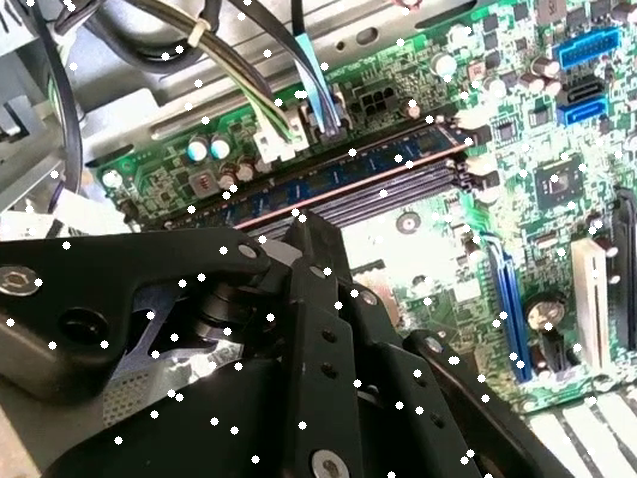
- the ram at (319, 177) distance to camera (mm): 195
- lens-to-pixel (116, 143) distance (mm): 208
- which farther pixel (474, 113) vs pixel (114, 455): pixel (474, 113)
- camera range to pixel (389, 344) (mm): 101
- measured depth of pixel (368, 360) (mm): 101
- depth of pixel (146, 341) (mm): 94
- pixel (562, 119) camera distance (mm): 210
